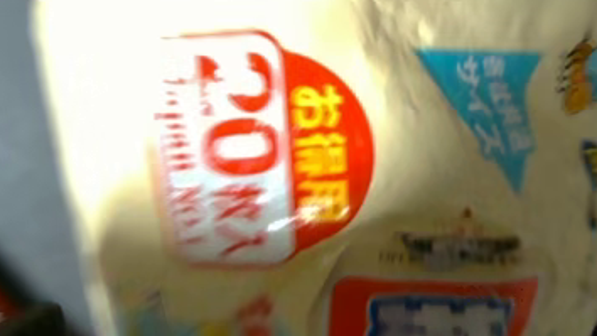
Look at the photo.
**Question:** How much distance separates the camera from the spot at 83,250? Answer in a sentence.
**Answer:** The spot at 83,250 is at a depth of 136mm.

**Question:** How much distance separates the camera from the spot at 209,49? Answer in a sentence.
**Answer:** The spot at 209,49 is at a depth of 110mm.

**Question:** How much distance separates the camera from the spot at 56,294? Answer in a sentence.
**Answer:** The spot at 56,294 is at a depth of 136mm.

